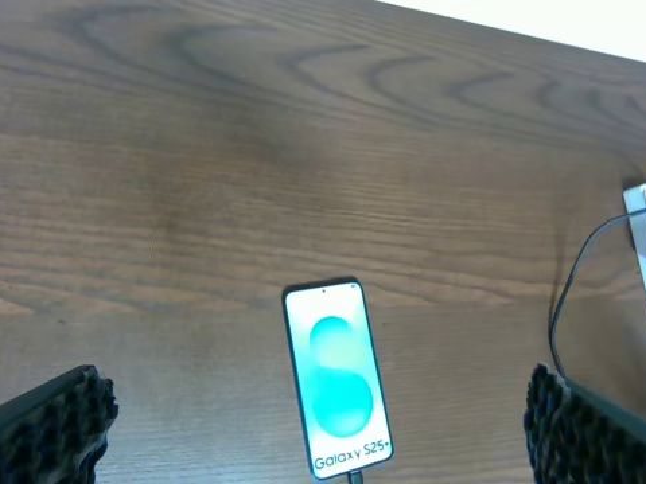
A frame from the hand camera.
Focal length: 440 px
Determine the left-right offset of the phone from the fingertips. Right 1.4 cm
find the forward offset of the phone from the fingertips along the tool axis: Roughly 21.0 cm
